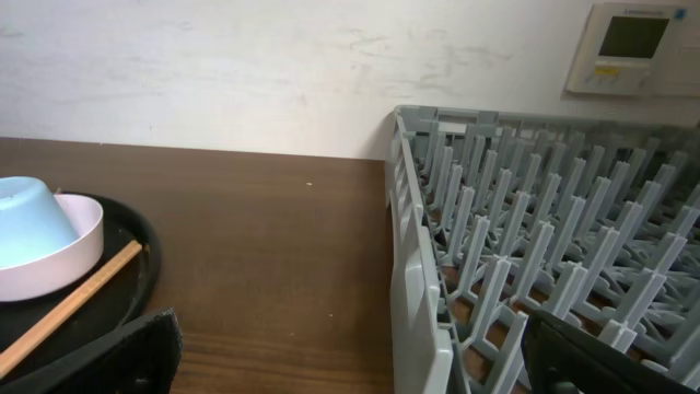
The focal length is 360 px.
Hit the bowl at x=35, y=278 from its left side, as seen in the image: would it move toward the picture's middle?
Yes
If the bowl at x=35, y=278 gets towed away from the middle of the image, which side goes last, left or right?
Right
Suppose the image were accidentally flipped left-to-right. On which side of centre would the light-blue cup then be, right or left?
Right
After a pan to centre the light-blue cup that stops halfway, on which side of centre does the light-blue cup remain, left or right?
Left
